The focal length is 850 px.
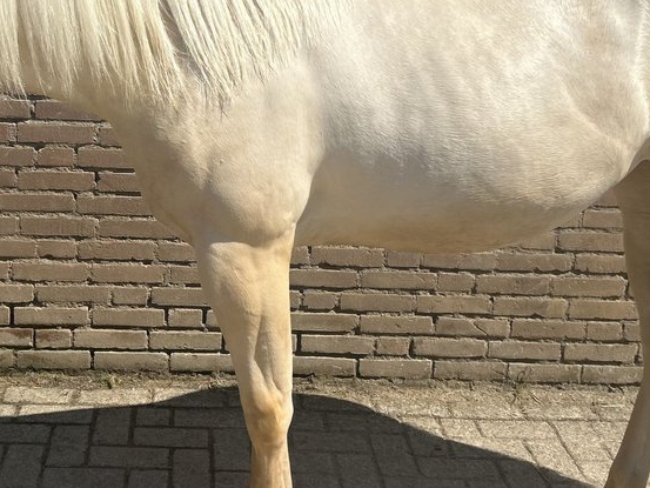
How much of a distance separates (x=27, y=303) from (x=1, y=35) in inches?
74.7

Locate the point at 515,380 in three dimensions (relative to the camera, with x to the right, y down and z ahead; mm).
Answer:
(881, 628, 4090)

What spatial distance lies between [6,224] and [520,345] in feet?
7.90

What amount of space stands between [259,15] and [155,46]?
0.97ft

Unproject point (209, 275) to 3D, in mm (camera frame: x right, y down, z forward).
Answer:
(-323, 86, 2354)

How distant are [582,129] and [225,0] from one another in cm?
107

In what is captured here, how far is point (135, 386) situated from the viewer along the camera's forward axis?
3.86 m

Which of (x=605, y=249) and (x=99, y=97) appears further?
(x=605, y=249)

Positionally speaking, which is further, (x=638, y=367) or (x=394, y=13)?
(x=638, y=367)

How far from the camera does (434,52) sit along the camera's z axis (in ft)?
7.72

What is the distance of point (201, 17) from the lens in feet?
7.35

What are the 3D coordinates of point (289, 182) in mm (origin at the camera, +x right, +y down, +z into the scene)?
(-99, -170, 2317)

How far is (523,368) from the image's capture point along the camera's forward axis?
4.08 m

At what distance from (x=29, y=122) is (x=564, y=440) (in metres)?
2.65

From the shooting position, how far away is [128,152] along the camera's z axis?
242cm

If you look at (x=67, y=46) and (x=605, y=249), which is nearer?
(x=67, y=46)

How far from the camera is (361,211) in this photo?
2468 millimetres

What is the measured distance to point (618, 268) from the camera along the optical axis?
13.1ft

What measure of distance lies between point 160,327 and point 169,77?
73.6 inches

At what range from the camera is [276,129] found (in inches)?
90.0

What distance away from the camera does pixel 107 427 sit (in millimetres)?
3507
